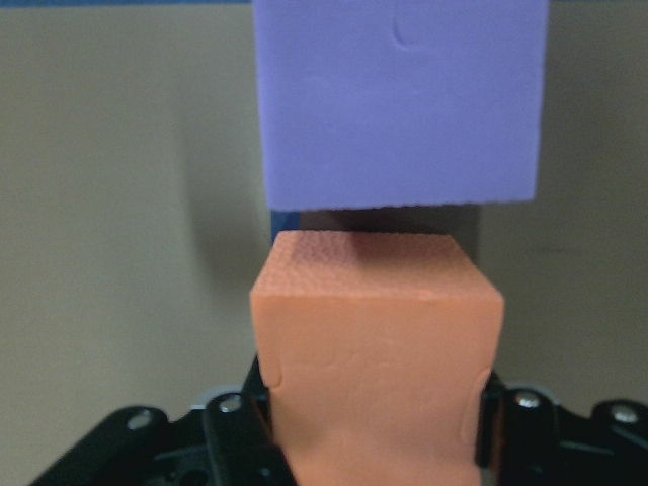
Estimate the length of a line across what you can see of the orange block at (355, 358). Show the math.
Real span ≈ 5.6 cm
Edge pixels: (259, 358), (493, 358)
Apparent span = 493 - 259 = 234 px
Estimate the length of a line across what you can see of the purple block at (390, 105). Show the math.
Real span ≈ 5.7 cm
Edge pixels: (260, 105), (541, 105)
Apparent span = 541 - 260 = 281 px
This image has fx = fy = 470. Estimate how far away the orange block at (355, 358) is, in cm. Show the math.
Depth = focal length * real span / apparent span = 470 * 5.6 / 234 = 11.2 cm
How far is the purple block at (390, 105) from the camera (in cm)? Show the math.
Depth = focal length * real span / apparent span = 470 * 5.7 / 281 = 9.5 cm
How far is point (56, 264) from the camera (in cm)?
17.3
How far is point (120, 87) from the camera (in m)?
0.157
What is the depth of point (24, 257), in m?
0.173
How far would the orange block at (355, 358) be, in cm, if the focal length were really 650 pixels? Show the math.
Depth = focal length * real span / apparent span = 650 * 5.6 / 234 = 15.6 cm
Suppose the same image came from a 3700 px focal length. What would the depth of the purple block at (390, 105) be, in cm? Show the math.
Depth = focal length * real span / apparent span = 3700 * 5.7 / 281 = 75.1 cm
